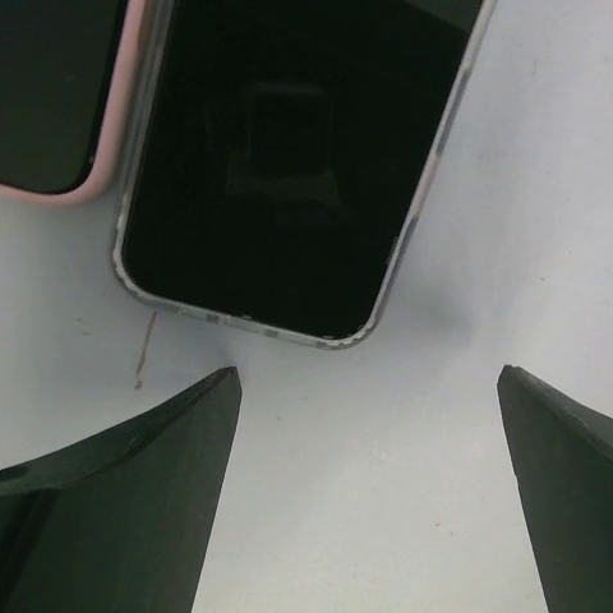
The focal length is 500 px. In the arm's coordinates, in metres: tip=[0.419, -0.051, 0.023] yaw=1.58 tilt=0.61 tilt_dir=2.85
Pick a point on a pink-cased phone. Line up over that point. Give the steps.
Pink-cased phone: pixel (134, 26)
Spot straight below the gripper: (361, 357)
Error right in the picture ≈ -0.053 m
Error up in the picture ≈ 0.089 m
Picture right, in the arm's axes = (cos(yaw), sin(yaw)) = (cos(1.58), sin(1.58)) = (-0.009, 1.000)
Picture up, in the arm's axes = (-sin(yaw), cos(yaw)) = (-1.000, -0.009)
Move = error right × picture right + error up × picture up = -0.053 × (-0.009, 1.000) + 0.089 × (-1.000, -0.009) = (-0.089, -0.054) m
New position = tip + move = (0.419, -0.051) + (-0.089, -0.054) = (0.330, -0.105) m
Distance to move = √((-0.089)² + (-0.054)²) = 0.104 m
Lined up before the move (within 0.02 m)? 0.104 ≥ 0.02, so no
